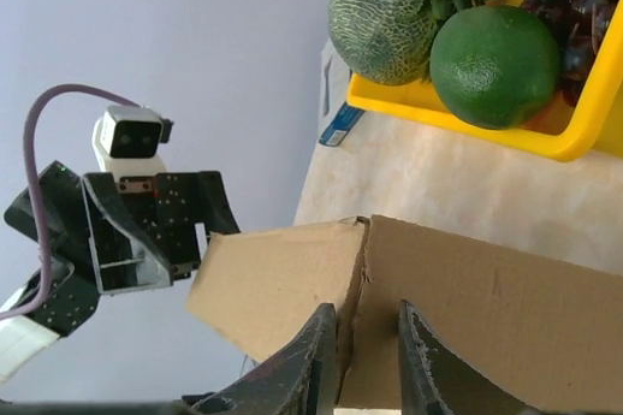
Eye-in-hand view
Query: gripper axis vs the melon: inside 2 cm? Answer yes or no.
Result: No
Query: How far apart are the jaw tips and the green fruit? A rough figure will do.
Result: Approx. 16 cm
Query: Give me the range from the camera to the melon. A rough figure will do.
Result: Approx. 41 cm
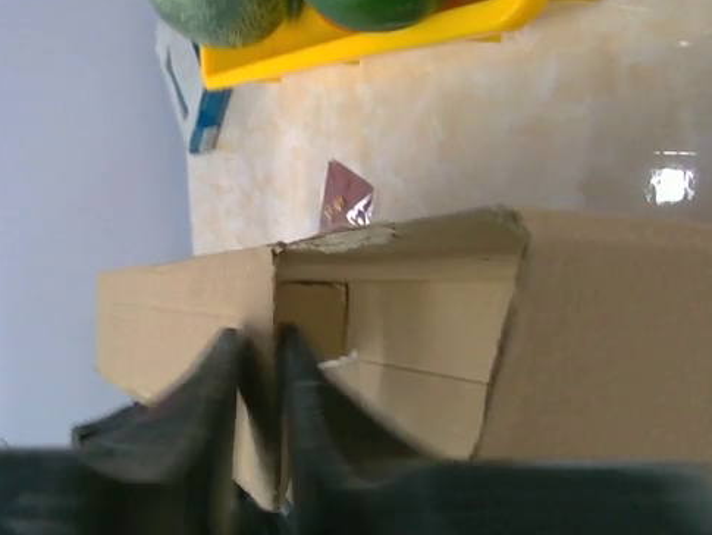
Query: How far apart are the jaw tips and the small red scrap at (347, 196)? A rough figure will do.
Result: Approx. 30 cm
